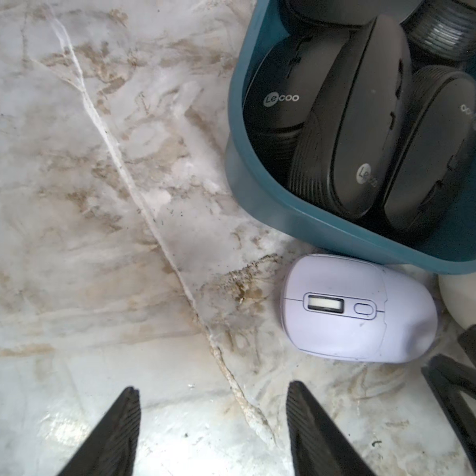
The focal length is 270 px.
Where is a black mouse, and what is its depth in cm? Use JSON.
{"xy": [349, 134], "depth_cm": 12.1}
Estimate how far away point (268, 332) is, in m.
0.176
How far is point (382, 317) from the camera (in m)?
0.149
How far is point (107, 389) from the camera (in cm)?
15.6
